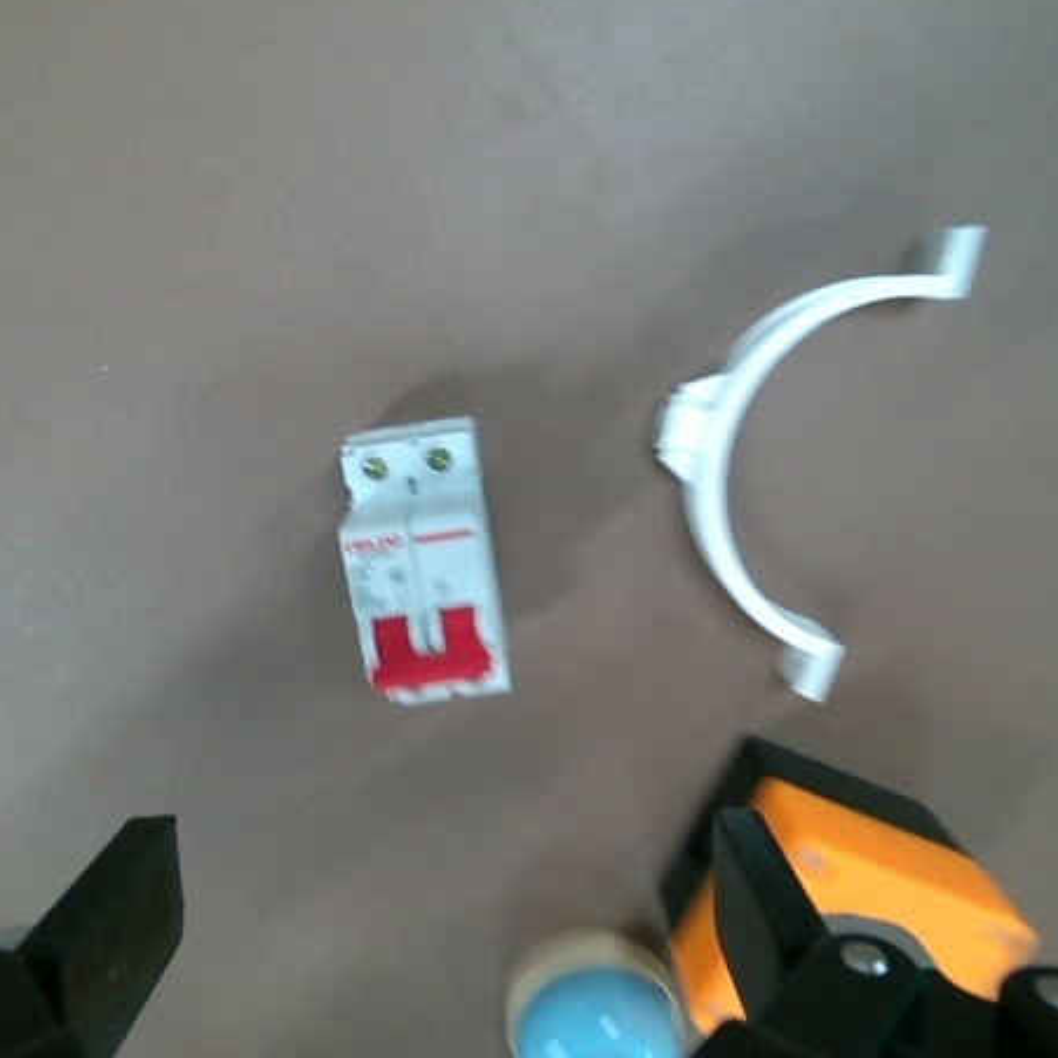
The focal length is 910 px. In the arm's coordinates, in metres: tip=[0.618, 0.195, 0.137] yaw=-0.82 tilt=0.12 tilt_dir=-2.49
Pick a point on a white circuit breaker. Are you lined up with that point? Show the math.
White circuit breaker: at (416, 536)
Going straight down, the gripper lands at: (464, 671)
Error right in the picture ≈ -0.011 m
Error up in the picture ≈ 0.035 m
Picture right, in the arm's axes = (cos(yaw), sin(yaw)) = (cos(-0.82), sin(-0.82)) = (0.682, -0.731)
Picture up, in the arm's axes = (-sin(yaw), cos(yaw)) = (0.731, 0.682)
Move = error right × picture right + error up × picture up = -0.011 × (0.682, -0.731) + 0.035 × (0.731, 0.682) = (0.018, 0.032) m
Goal = tip + move = (0.618, 0.195) + (0.018, 0.032) = (0.636, 0.227) m
Distance to move = √(0.018² + 0.032²) = 0.037 m
Lined up (within 0.02 m)? 0.037 ≥ 0.02, so no
